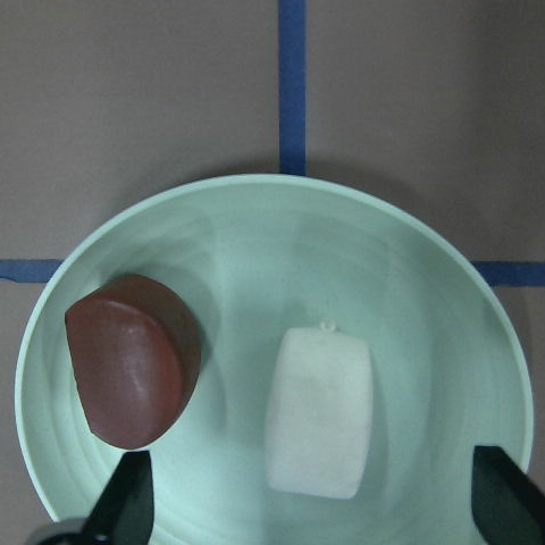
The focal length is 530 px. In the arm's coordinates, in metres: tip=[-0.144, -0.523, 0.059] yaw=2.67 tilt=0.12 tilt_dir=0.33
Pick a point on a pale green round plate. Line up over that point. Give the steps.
Pale green round plate: at (268, 254)
Where the gripper would land: (309, 416)
Error right in the image ≈ -0.017 m
Error up in the image ≈ 0.055 m
Image right, in the arm's axes = (cos(yaw), sin(yaw)) = (cos(2.67), sin(2.67)) = (-0.891, 0.454)
Image up, in the arm's axes = (-sin(yaw), cos(yaw)) = (-0.454, -0.891)
Move = error right × image right + error up × image up = -0.017 × (-0.891, 0.454) + 0.055 × (-0.454, -0.891) = (-0.010, -0.057) m
Target = tip + move = (-0.144, -0.523) + (-0.010, -0.057) = (-0.154, -0.580) m
Length of the move = √((-0.010)² + (-0.057)²) = 0.058 m
Lined up before moving (within 0.02 m)? 0.058 ≥ 0.02, so no
